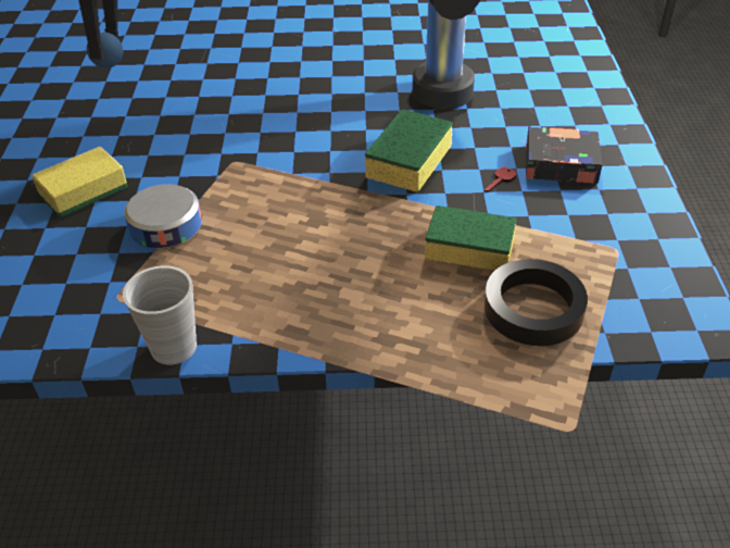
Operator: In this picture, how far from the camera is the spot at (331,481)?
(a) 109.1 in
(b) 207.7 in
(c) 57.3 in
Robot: c
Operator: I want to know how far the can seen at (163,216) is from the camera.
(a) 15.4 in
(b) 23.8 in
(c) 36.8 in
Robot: c
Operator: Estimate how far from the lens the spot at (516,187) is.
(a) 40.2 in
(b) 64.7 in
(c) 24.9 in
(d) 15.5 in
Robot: a
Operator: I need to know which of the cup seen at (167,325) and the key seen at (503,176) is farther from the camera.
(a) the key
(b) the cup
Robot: a
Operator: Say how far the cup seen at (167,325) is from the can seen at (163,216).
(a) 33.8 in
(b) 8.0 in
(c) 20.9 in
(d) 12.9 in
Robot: b
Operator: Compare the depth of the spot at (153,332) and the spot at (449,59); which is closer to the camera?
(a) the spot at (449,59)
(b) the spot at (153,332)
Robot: b
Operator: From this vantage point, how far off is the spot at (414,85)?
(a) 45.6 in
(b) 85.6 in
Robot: a
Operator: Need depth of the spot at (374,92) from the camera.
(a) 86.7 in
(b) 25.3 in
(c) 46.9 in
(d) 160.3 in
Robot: c
